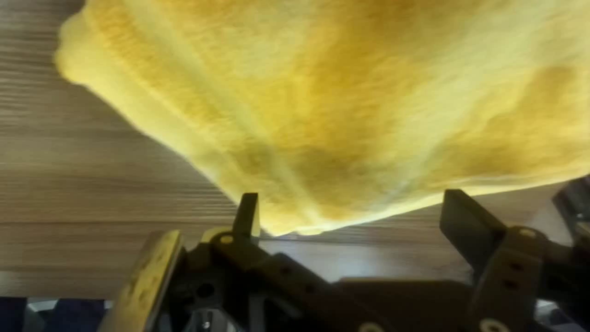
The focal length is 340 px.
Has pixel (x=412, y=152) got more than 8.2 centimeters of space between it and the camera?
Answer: yes
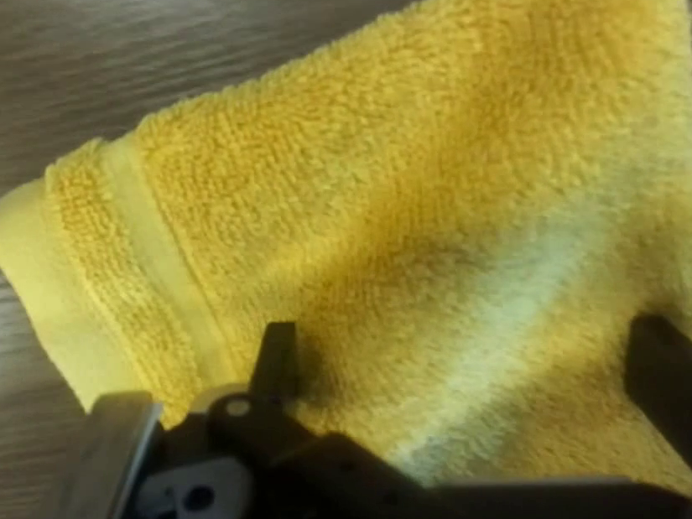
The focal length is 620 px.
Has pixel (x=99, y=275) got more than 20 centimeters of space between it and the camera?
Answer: no
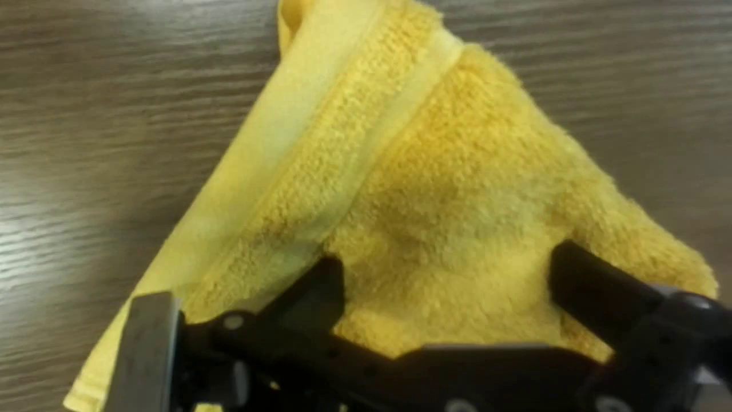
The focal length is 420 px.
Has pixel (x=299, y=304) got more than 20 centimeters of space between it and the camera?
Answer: no
